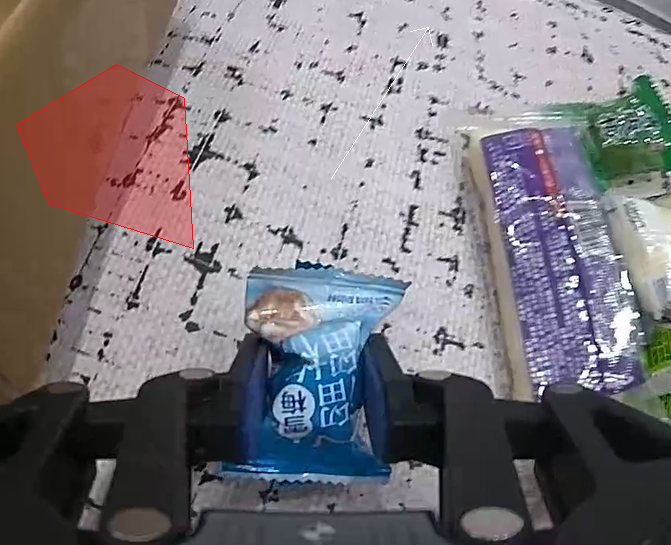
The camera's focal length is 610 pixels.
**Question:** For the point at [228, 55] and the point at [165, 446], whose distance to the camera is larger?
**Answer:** point at [228, 55]

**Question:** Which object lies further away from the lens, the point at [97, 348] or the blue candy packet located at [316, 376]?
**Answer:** point at [97, 348]

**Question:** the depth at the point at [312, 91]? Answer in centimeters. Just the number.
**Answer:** 24.4

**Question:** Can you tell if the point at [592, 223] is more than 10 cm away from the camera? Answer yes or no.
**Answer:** yes

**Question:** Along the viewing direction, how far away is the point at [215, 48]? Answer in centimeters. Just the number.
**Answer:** 24.7

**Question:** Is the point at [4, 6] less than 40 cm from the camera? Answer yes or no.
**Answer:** yes

